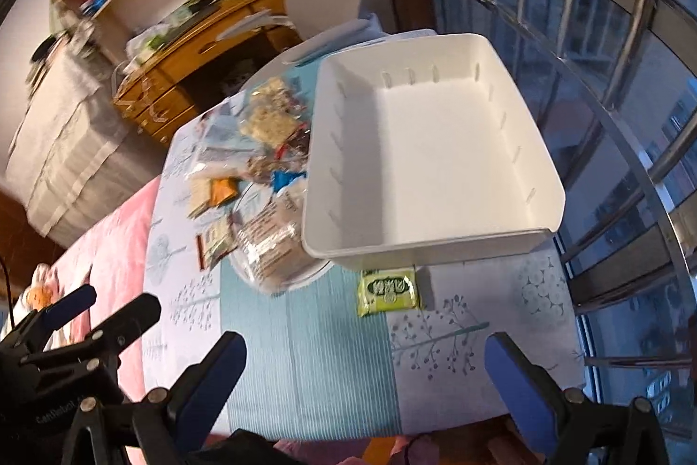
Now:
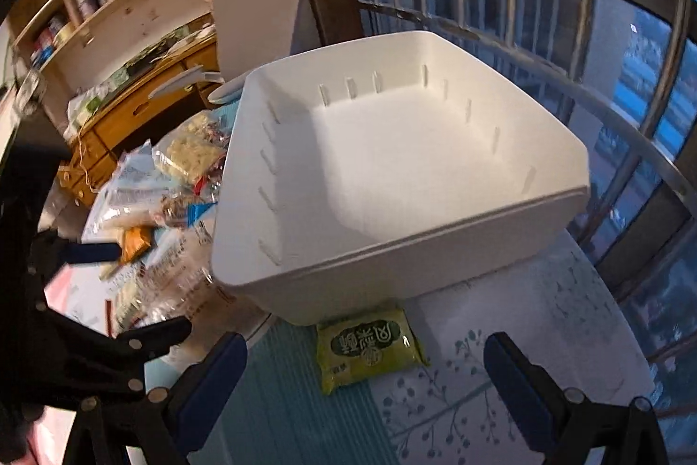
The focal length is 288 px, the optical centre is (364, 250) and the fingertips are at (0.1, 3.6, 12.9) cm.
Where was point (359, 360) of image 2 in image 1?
[382, 299]
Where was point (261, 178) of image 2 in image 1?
[331, 158]
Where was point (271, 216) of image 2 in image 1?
[338, 188]
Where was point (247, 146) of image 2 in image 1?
[322, 135]
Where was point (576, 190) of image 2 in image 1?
[546, 230]
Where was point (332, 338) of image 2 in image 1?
[369, 282]
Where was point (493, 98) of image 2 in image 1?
[521, 122]
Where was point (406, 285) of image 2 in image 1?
[422, 259]
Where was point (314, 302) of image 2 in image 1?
[361, 261]
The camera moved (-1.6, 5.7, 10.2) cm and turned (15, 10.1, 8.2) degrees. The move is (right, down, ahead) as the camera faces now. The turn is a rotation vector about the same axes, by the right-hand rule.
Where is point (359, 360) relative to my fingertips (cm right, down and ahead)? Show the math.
Match in image 1: (382, 299)
Lens distortion: too large to triangulate
Depth: about 17.2 cm
Right of the camera: about -0.3 cm
Down from the camera: about 6.9 cm
From the fingertips = (right, down, depth) - fingertips = (-0.3, 6.9, 17.2) - (0.1, 3.6, 12.9) = (-0.4, 3.3, 4.3) cm
Between the fingers? no
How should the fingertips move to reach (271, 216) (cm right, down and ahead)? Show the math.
Match in image 1: (338, 188)
Lens distortion: small
With the camera's turn undone = (338, 188) rotated by (-15, -10.1, -8.2) degrees = (283, 272)
Disparity in y = 272 - 216 = 56 px
Pixels from centre = 272 - 250 = 22 px
Depth = (focal length * move down - pixels from centre * move ahead) / disparity = (288 * 5.7 - 22 * 10.2) / 56 = (1641.6 - 224.4) / 56 = 1417.2 / 56 = 25.3 cm
Right of the camera: about -8.6 cm
Down from the camera: about -3.1 cm
From the fingertips = (right, down, depth) - fingertips = (-8.6, -3.1, 25.3) - (0.1, 3.6, 12.9) = (-8.7, -6.7, 12.4) cm
Between the fingers? no
